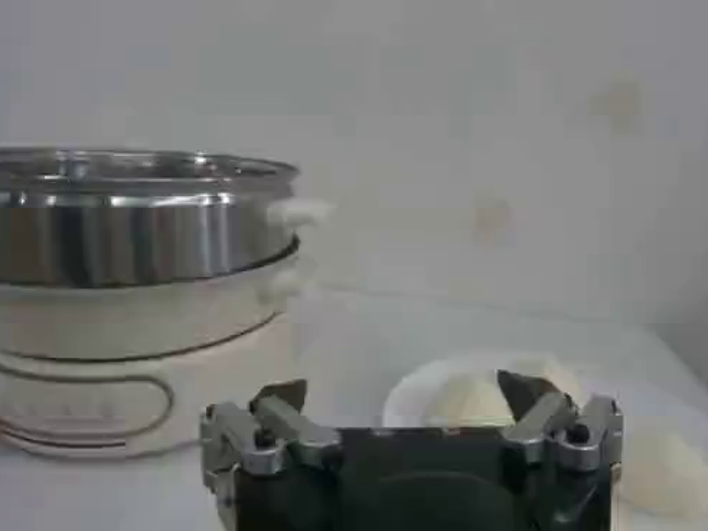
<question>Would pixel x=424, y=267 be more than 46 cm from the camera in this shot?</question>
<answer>Yes.</answer>
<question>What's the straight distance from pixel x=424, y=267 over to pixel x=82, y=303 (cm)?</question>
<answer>53.5 cm</answer>
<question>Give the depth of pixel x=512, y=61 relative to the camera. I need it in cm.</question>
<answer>It's 67.5 cm away.</answer>
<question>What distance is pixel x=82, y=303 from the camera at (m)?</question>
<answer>0.338 m, roughly.</answer>
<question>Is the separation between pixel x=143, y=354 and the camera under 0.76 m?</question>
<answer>Yes.</answer>
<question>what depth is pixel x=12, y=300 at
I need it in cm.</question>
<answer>Roughly 34.2 cm from the viewpoint.</answer>
